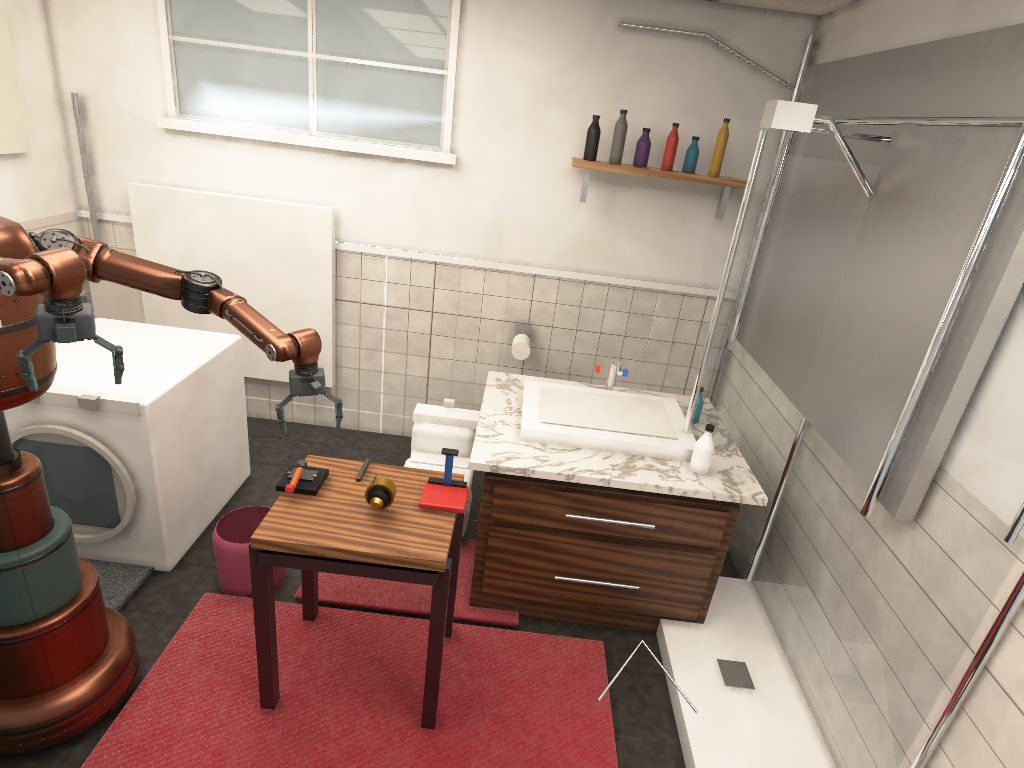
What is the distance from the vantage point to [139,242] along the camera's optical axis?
3586 millimetres

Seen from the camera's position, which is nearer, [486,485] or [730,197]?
[486,485]

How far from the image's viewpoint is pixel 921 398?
6.083 feet

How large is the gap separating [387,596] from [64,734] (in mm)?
1190

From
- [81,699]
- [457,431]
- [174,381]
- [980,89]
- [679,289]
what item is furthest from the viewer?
[679,289]

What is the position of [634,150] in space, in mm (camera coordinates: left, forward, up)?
(-674, 3344, 1285)

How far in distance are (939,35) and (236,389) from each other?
3352mm

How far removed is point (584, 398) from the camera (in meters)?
2.887

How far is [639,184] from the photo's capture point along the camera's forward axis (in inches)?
134.40

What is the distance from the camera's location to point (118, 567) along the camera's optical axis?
2712 mm

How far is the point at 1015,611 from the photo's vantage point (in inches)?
59.43

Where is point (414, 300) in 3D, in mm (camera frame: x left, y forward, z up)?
(601, 3744, 514)

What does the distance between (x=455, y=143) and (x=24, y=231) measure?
2.230 metres

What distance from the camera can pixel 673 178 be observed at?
3111 millimetres

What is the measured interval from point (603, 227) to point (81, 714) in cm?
317.2

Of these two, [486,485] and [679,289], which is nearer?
[486,485]

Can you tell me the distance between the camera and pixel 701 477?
8.117ft

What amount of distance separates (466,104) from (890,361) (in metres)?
2.438

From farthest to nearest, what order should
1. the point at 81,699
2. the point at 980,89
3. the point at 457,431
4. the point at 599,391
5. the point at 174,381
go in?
the point at 457,431 → the point at 599,391 → the point at 174,381 → the point at 81,699 → the point at 980,89

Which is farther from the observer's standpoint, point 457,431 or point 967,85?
point 457,431

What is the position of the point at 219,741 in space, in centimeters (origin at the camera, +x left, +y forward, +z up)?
(98.8, 205.3, -120.8)

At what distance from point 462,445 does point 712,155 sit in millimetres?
2106

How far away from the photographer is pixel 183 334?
3.088 metres
